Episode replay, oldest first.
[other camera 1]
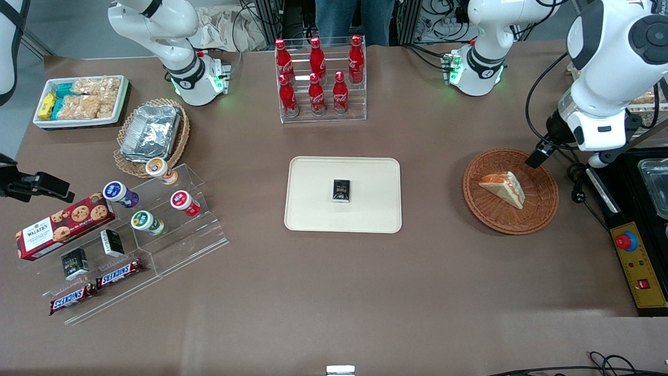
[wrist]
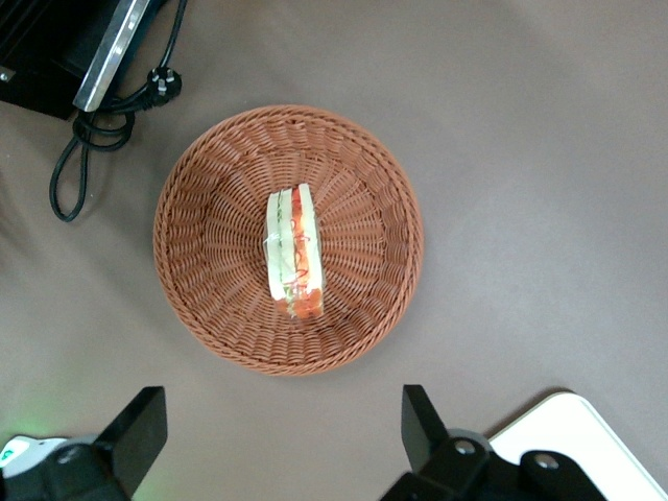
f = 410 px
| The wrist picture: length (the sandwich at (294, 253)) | 14.1 cm |
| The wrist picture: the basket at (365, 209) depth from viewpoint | 46.6 cm |
